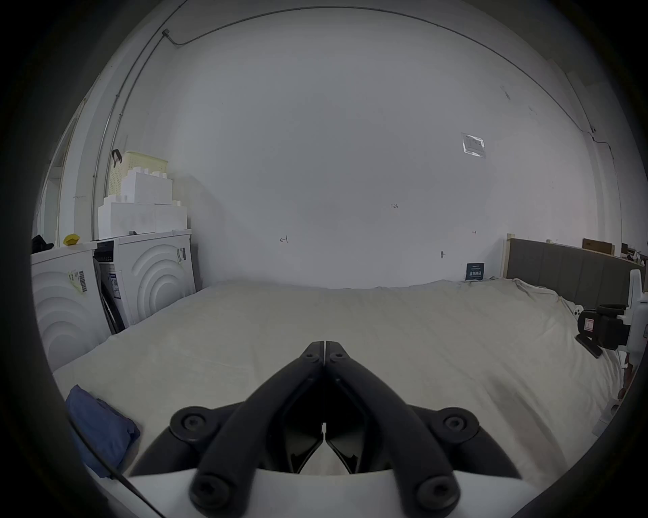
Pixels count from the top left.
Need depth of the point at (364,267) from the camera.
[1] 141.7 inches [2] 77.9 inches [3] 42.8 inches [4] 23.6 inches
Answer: 3
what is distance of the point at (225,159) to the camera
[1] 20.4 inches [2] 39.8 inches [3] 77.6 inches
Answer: 2
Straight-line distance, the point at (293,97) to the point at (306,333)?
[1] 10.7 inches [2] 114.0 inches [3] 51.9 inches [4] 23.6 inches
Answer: 3
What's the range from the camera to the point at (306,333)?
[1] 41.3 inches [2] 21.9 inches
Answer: 2
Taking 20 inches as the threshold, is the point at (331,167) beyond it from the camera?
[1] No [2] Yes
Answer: 2
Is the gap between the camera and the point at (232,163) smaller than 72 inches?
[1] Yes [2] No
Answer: 1
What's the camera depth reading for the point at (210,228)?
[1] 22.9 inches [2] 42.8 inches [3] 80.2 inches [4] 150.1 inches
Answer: 2
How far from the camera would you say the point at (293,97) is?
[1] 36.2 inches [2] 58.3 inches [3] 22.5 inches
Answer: 1
